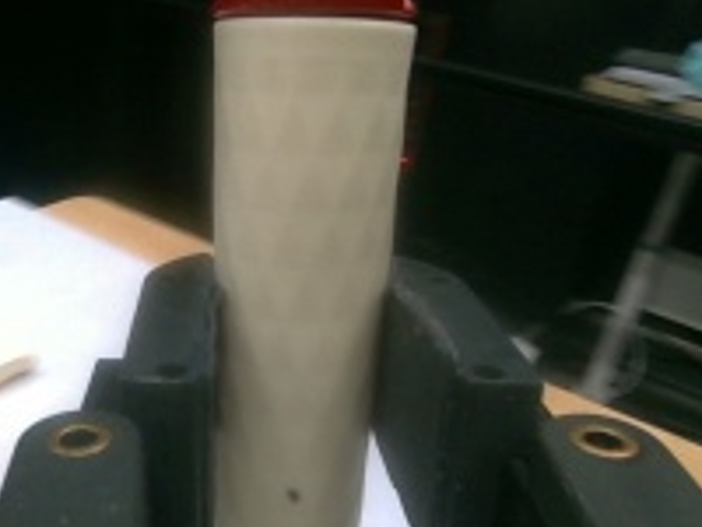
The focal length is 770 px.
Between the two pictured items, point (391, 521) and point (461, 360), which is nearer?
point (461, 360)

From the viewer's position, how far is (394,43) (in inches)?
3.54

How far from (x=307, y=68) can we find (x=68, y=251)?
0.544 meters

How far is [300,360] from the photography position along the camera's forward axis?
94 millimetres

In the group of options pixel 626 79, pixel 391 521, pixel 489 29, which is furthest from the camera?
pixel 489 29

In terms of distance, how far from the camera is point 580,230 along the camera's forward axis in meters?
1.821

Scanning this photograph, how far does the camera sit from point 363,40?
0.087 metres

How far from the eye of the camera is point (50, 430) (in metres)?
0.070

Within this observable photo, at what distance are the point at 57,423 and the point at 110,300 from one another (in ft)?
1.587

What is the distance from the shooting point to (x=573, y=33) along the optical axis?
141.9cm

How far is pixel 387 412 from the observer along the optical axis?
97 millimetres

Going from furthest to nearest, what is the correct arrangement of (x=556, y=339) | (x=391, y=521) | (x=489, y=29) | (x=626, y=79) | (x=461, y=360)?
(x=556, y=339), (x=489, y=29), (x=626, y=79), (x=391, y=521), (x=461, y=360)

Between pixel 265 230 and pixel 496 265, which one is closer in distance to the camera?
pixel 265 230

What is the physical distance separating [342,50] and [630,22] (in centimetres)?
143.0

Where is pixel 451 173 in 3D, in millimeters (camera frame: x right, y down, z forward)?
(245, -226, 2020)

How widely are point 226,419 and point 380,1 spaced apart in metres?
0.055

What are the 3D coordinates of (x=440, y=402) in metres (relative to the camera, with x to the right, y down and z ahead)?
(0.009, 0.014, 0.081)

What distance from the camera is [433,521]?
8.3 cm

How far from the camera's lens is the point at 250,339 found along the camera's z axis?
9.4cm

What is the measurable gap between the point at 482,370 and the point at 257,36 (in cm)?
4.4

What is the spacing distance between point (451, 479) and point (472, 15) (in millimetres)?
1476

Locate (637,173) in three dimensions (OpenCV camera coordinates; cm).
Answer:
(58.9, -18.5, 171.8)

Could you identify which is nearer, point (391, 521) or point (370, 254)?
point (370, 254)
